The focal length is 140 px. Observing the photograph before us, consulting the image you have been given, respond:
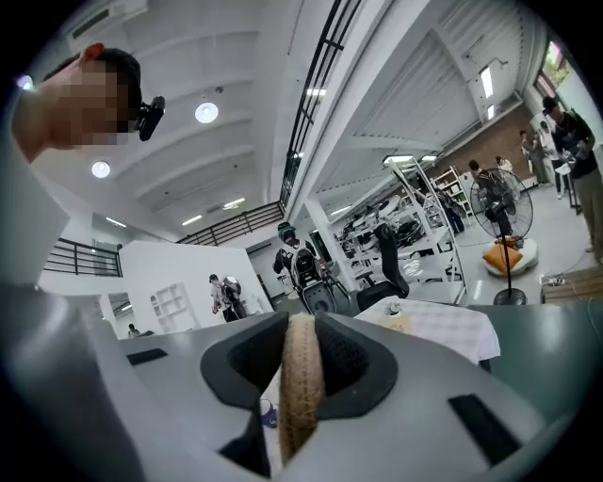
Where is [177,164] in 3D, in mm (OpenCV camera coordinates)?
(-4581, -2906, 3856)

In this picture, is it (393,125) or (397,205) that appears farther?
(393,125)

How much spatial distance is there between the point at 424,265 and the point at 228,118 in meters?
6.225

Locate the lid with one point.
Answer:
(301, 377)

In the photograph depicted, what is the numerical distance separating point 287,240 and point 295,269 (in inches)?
14.94

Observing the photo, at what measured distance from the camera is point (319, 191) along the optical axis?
3.803 meters

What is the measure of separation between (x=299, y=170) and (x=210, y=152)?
4235mm

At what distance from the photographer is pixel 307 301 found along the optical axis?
157.4cm

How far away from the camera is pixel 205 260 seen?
10.729 feet

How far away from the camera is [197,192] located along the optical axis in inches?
223.28

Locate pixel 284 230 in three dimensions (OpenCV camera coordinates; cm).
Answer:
(-22.2, -15.8, 172.6)

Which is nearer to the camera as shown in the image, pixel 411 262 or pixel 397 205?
pixel 397 205

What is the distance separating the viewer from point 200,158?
4274 mm

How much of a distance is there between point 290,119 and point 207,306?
19.186 feet

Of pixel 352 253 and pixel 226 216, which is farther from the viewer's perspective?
pixel 226 216

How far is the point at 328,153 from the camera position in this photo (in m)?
1.880

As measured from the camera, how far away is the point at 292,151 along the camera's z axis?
3.117 meters

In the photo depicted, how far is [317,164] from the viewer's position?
2.224 meters
